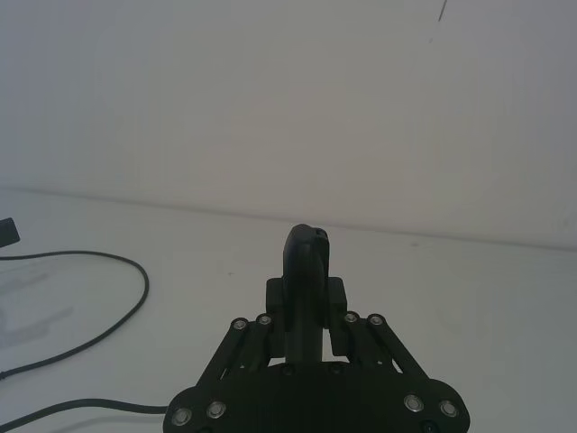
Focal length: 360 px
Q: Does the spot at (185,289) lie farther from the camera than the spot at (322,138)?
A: No
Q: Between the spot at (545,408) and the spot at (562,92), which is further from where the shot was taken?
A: The spot at (562,92)
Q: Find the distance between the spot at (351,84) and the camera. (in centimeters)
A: 44.5 centimetres
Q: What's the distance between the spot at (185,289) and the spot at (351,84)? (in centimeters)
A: 31.6 centimetres
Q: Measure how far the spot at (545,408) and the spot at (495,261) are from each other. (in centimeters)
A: 20.8 centimetres
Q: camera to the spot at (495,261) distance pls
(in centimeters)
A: 44.7 centimetres
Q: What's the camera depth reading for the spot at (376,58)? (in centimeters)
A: 42.6 centimetres
